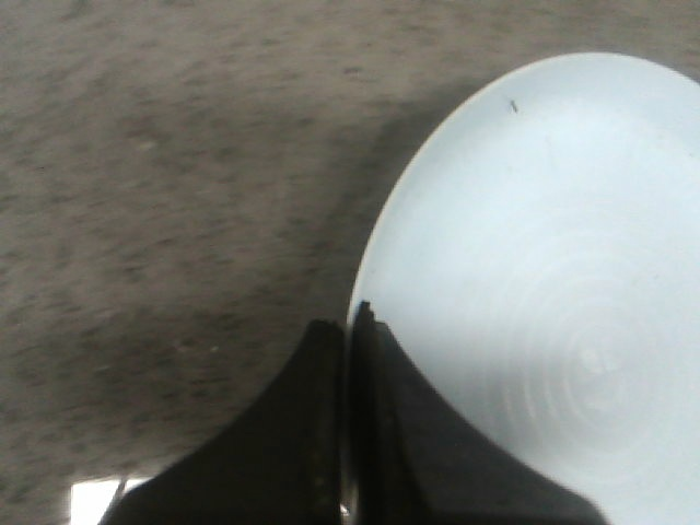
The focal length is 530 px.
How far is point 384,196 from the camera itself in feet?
0.61

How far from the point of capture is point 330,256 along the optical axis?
0.18 metres

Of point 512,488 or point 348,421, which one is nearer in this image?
point 512,488

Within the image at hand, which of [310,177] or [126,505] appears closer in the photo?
[126,505]

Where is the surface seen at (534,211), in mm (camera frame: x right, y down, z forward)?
(59, -9, 173)

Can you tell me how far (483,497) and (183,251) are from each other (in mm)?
122

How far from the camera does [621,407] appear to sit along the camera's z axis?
174mm

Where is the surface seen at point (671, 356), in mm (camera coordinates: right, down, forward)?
(107, 40, 181)

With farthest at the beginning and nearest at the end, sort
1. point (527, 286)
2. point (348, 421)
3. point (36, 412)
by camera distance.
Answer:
point (527, 286)
point (36, 412)
point (348, 421)

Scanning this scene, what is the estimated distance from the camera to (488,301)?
165 millimetres

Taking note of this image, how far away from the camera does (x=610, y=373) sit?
17.4cm

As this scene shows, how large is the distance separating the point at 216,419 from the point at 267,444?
0.301 feet

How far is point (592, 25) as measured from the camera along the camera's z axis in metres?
0.21

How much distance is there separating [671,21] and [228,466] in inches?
9.61

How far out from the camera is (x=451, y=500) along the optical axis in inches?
2.38

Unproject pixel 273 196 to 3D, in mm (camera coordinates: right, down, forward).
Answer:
(-25, -13, 171)

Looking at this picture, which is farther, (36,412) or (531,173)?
(531,173)

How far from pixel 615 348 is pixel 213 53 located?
0.526 ft

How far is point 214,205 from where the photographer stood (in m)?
0.17

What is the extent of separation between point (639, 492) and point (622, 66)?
0.14 metres

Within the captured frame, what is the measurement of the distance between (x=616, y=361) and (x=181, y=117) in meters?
0.16

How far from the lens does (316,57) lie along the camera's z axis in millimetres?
181

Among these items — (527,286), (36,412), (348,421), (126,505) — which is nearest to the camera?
(126,505)
